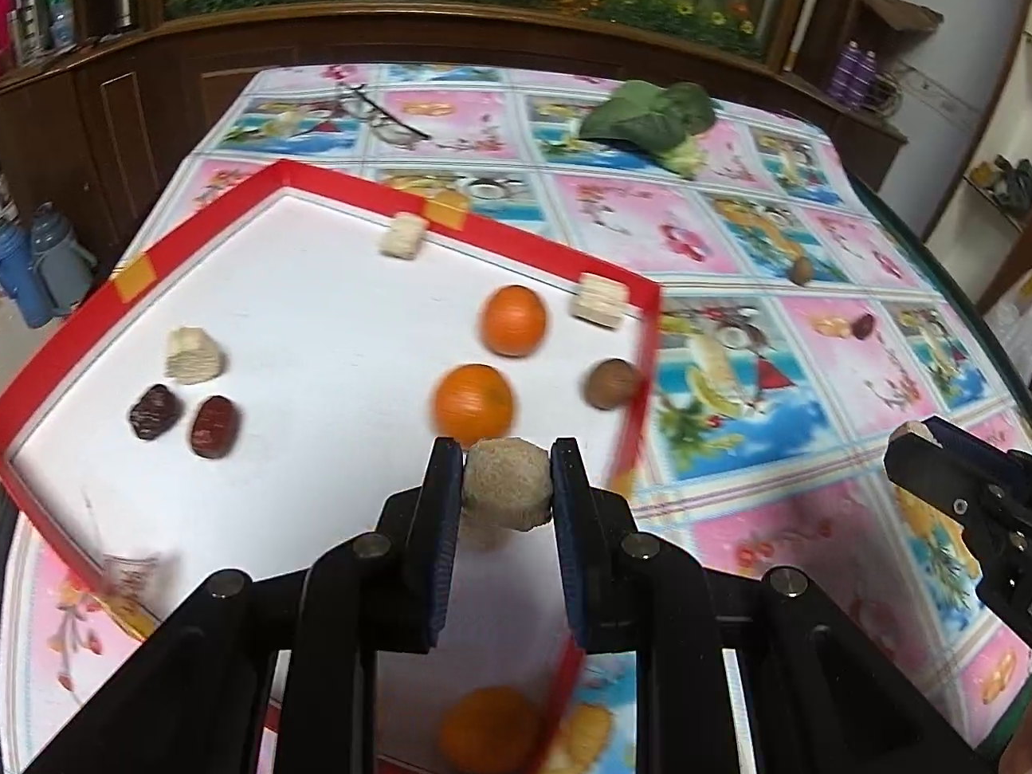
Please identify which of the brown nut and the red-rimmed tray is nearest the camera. the brown nut
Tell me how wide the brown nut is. 2 cm
